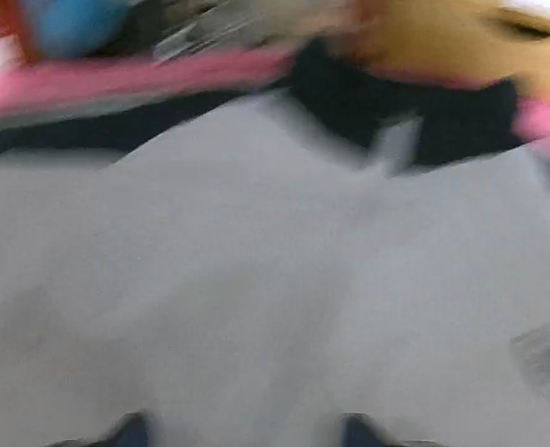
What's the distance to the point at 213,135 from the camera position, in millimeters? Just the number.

293

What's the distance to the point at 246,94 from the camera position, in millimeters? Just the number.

326

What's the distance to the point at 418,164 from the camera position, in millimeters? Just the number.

272

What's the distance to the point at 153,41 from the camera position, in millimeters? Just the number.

415

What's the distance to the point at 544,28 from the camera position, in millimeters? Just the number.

310

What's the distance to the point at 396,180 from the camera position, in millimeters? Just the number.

261

